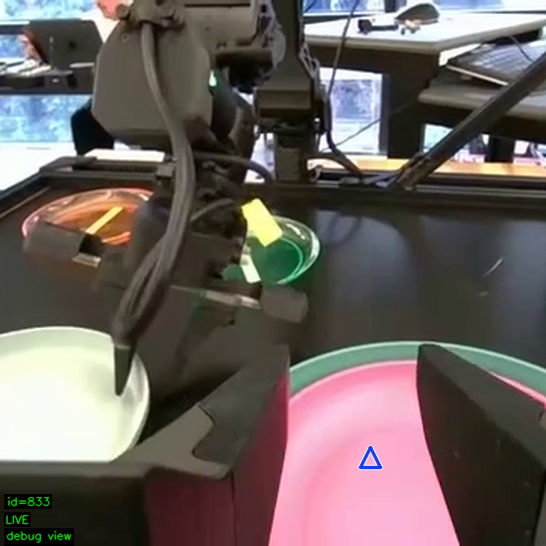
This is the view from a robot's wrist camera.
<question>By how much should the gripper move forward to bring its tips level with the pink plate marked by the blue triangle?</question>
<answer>12.6 centimeters.</answer>
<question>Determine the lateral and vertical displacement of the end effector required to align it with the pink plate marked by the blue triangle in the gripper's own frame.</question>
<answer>2.5 centimeters to the right, then 13.1 centimeters down.</answer>
